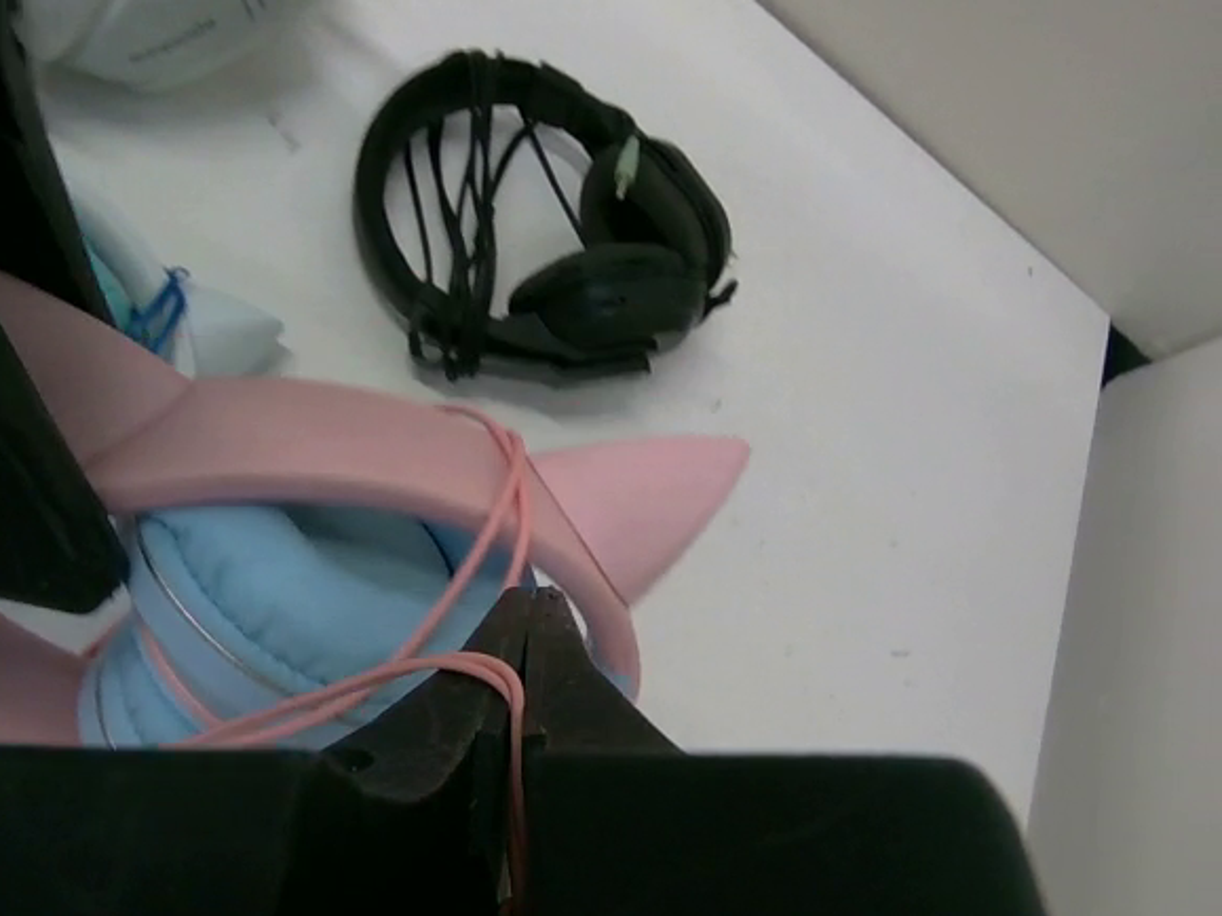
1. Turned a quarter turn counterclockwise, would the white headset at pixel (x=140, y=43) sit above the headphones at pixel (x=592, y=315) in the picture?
no
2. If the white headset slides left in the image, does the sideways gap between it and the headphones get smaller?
no
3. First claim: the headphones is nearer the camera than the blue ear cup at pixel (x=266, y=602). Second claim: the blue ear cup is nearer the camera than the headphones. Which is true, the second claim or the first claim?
the second claim
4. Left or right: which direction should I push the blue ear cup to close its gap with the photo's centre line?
right
